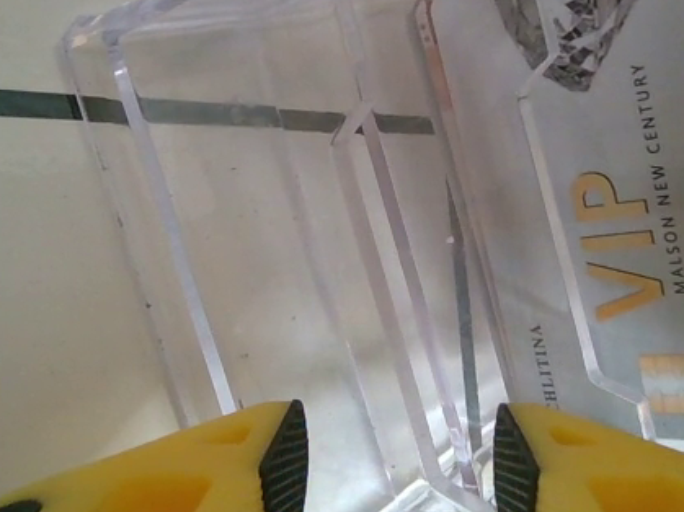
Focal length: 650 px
Question: Determine the displacement, expressed in the gripper frame, that brings the fingertips to the silver card seen at (639, 128). Use inches.
Answer: Right: 1.5in, up: 1.4in and forward: 1.2in.

